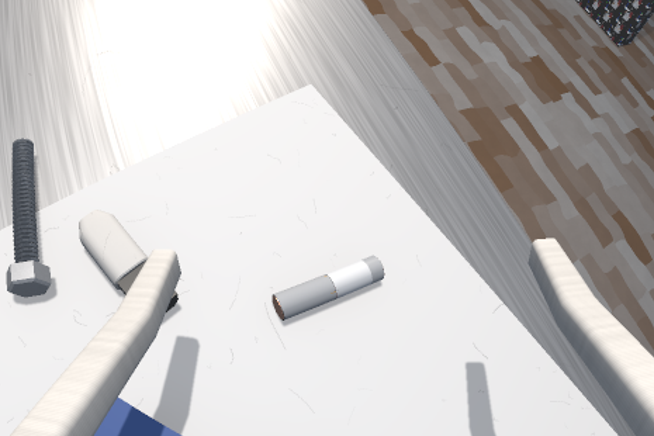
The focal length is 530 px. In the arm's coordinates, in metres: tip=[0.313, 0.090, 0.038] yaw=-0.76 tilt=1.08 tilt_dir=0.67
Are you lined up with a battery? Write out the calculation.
Battery: at (327, 287)
Spot straight below the gripper: (312, 329)
Error right in the image: about 0.004 m
Error up in the image: about 0.013 m
Image right, in the arm's axes = (cos(yaw), sin(yaw)) = (cos(-0.76), sin(-0.76)) = (0.725, -0.689)
Image up, in the arm's axes = (-sin(yaw), cos(yaw)) = (0.689, 0.725)
Move = error right * image right + error up * image up = 0.004 * (0.725, -0.689) + 0.013 * (0.689, 0.725) = (0.012, 0.007) m
Target = tip + move = (0.313, 0.090) + (0.012, 0.007) = (0.325, 0.097) m
Distance to move = sqrt(0.012^2 + 0.007^2) = 0.014 m
Lined up (within 0.02 m)? 0.014 < 0.02, so yes
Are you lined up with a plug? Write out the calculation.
Plug: at (113, 251)
Spot straight below the gripper: (312, 329)
Error right in the image: about -0.076 m
Error up in the image: about 0.017 m
Image right, in the arm's axes = (cos(yaw), sin(yaw)) = (cos(-0.76), sin(-0.76)) = (0.725, -0.689)
Image up, in the arm's axes = (-sin(yaw), cos(yaw)) = (0.689, 0.725)
Move = error right * image right + error up * image up = -0.076 * (0.725, -0.689) + 0.017 * (0.689, 0.725) = (-0.043, 0.065) m
Target = tip + move = (0.313, 0.090) + (-0.043, 0.065) = (0.270, 0.155) m
Distance to move = sqrt((-0.043)^2 + 0.065^2) = 0.078 m
Lined up (within 0.02 m)? 0.078 >= 0.02, so no
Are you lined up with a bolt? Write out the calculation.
Bolt: at (24, 227)
Spot straight below the gripper: (312, 329)
Error right in the image: about -0.114 m
Error up in the image: about 0.021 m
Image right, in the arm's axes = (cos(yaw), sin(yaw)) = (cos(-0.76), sin(-0.76)) = (0.725, -0.689)
Image up, in the arm's axes = (-sin(yaw), cos(yaw)) = (0.689, 0.725)
Move = error right * image right + error up * image up = -0.114 * (0.725, -0.689) + 0.021 * (0.689, 0.725) = (-0.068, 0.094) m
Target = tip + move = (0.313, 0.090) + (-0.068, 0.094) = (0.245, 0.184) m
Distance to move = sqrt((-0.068)^2 + 0.094^2) = 0.116 m
Lined up (within 0.02 m)? 0.116 >= 0.02, so no
